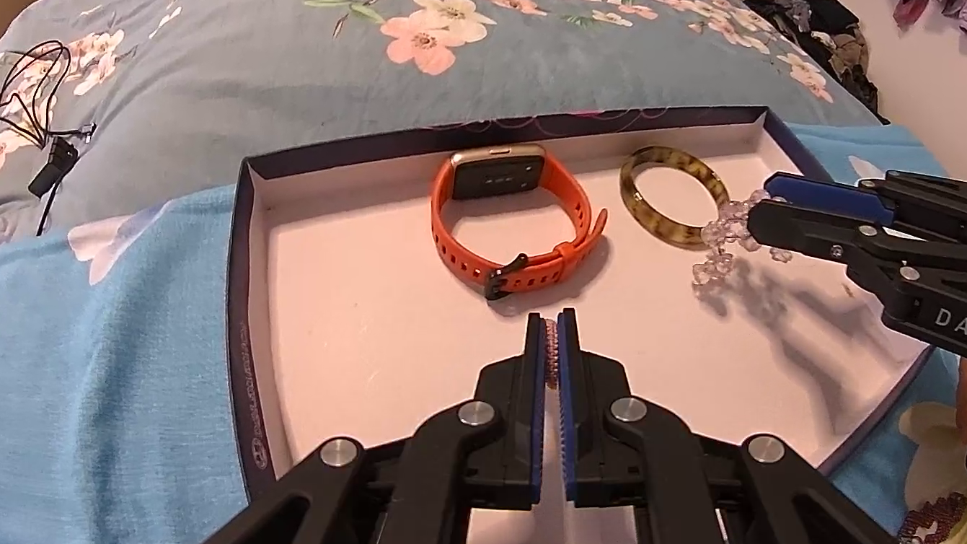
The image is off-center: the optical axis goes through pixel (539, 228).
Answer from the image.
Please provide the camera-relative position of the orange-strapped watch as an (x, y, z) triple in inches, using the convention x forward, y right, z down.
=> (7.3, -0.8, -0.7)
